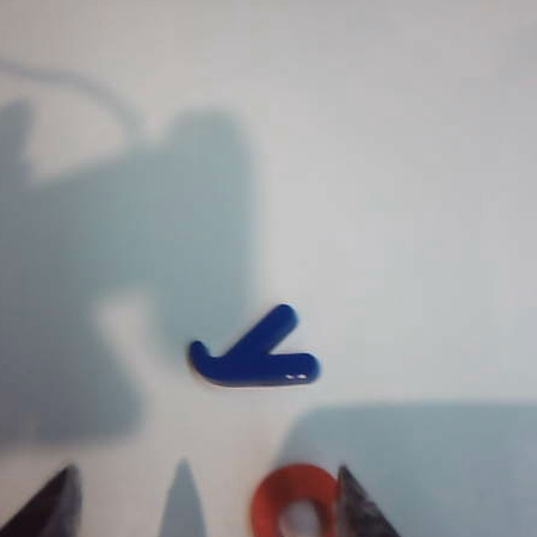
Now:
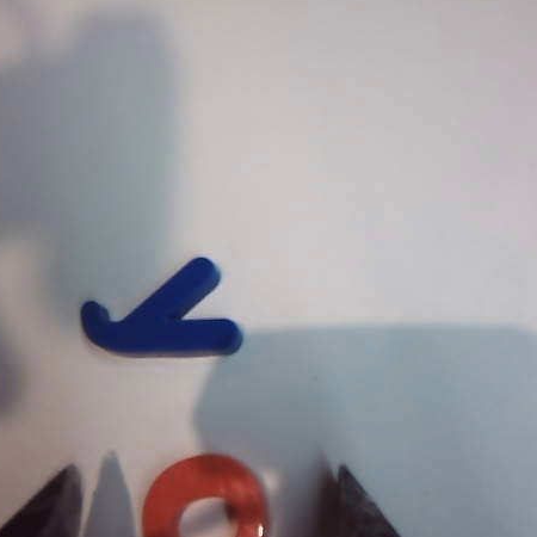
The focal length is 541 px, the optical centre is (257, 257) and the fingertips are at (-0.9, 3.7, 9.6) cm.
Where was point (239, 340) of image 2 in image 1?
[318, 371]
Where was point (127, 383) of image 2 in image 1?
[227, 407]
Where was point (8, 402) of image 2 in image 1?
[130, 426]
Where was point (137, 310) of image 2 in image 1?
[234, 348]
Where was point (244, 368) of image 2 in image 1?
[323, 394]
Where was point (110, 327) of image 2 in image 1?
[212, 362]
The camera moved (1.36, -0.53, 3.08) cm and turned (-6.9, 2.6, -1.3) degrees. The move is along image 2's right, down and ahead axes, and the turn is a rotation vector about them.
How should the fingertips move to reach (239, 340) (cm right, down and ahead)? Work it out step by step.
Match in image 1: (318, 371)
Lens distortion: small
Without the rotation = (318, 371) rotated by (6.9, -2.6, 1.3) degrees = (291, 305)
Disparity in x = 291 − 239 = 52 px
Pixels from centre = 291 − 257 = 34 px
Depth = (focal length × move right − pixels from centre × move ahead) ÷ disparity = (541 × 1.36 − 34 × 3.08) ÷ 52 = (735.76 − 104.72) ÷ 52 = 631.04 ÷ 52 = 12.1 cm
Right of the camera = (x − centre x) × depth ÷ focal length = (239 − 257) × 12.1 ÷ 541 = -0.4 cm
Down from the camera = (y − centre y) × depth ÷ focal length = (340 − 257) × 12.1 ÷ 541 = 1.9 cm
From the fingertips = (right, down, depth) − fingertips = (-0.4, 1.9, 12.1) − (-0.9, 3.7, 9.6) = (0.5, -1.8, 2.5) cm
Would the fingertips close on that exact spot? no
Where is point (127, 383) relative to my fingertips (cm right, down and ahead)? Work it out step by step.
Match in image 1: (227, 407)
Lens distortion: small
Without the rotation = (227, 407) rotated by (6.9, -2.6, 1.3) degrees = (201, 338)
Disparity in x = 201 − 127 = 74 px
Pixels from centre = 201 − 257 = -56 px
Depth = (focal length × move right − pixels from centre × move ahead) ÷ disparity = (541 × 1.36 − (-56) × 3.08) ÷ 74 = (735.76 − (-172.48)) ÷ 74 = 908.24 ÷ 74 = 12.3 cm
Right of the camera = (x − centre x) × depth ÷ focal length = (127 − 257) × 12.3 ÷ 541 = -3.0 cm
Down from the camera = (y − centre y) × depth ÷ focal length = (383 − 257) × 12.3 ÷ 541 = 2.9 cm
From the fingertips = (right, down, depth) − fingertips = (-3.0, 2.9, 12.3) − (-0.9, 3.7, 9.6) = (-2.1, -0.8, 2.7) cm
Would the fingertips close on that exact spot? no
